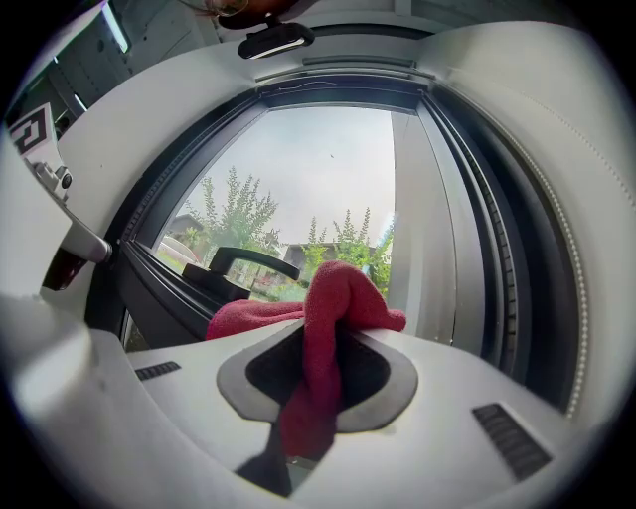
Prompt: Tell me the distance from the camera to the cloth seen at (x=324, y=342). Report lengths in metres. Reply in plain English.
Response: The range from the camera to the cloth seen at (x=324, y=342) is 0.067 m.

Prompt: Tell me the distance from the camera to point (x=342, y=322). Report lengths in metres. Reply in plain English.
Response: The range from the camera to point (x=342, y=322) is 0.077 m.

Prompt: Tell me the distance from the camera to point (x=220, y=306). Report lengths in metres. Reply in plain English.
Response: The range from the camera to point (x=220, y=306) is 0.130 m.

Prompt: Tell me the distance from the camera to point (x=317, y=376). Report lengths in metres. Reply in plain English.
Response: The range from the camera to point (x=317, y=376) is 0.063 m.

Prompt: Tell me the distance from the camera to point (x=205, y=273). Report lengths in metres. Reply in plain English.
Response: The range from the camera to point (x=205, y=273) is 0.167 m.

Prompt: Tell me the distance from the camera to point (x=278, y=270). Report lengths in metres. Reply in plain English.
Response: The range from the camera to point (x=278, y=270) is 0.168 m.

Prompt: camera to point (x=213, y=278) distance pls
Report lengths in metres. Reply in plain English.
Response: The distance from the camera to point (x=213, y=278) is 0.163 m.

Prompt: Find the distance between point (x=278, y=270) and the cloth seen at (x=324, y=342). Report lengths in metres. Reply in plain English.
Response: The cloth seen at (x=324, y=342) lies at a distance from point (x=278, y=270) of about 0.115 m.

